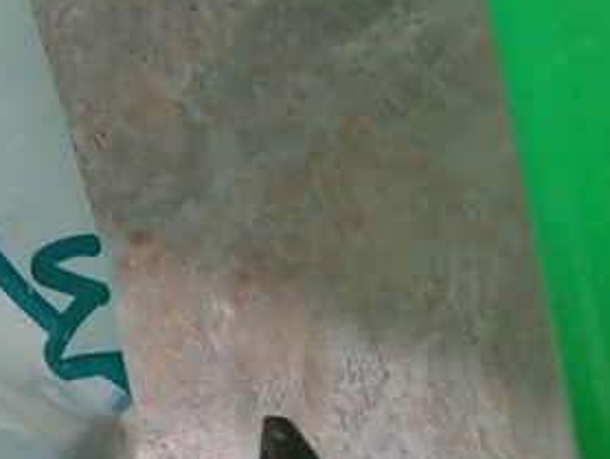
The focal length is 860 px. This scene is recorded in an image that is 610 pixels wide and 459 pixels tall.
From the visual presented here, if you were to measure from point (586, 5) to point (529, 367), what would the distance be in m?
0.103

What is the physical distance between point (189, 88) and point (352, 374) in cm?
7.1

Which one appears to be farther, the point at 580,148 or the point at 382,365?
the point at 382,365

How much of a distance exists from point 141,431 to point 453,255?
76 millimetres

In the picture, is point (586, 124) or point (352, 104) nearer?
point (586, 124)

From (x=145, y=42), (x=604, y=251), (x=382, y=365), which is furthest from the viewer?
(x=145, y=42)

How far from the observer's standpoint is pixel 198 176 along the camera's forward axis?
190 millimetres

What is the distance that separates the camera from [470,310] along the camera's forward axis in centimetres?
17.1

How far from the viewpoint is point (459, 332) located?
0.172m

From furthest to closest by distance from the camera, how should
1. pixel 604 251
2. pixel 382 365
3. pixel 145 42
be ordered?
1. pixel 145 42
2. pixel 382 365
3. pixel 604 251

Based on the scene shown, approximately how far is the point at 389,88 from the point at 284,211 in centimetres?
3.3

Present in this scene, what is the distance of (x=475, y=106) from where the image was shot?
0.174 meters

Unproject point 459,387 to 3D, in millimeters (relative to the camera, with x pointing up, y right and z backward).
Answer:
(-29, 28, -171)

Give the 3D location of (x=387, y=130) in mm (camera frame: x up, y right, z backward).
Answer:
(20, 16, -179)

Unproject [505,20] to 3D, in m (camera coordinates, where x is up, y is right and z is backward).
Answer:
(0.018, 0.017, -0.077)

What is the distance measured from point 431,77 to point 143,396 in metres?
0.091

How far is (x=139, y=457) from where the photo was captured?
0.614 ft

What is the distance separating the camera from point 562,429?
16.5 centimetres

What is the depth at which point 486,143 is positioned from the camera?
0.173m

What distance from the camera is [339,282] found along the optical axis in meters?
0.179

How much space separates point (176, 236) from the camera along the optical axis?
19.0 cm

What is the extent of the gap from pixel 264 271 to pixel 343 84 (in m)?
0.043

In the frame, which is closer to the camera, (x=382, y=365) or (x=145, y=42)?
(x=382, y=365)
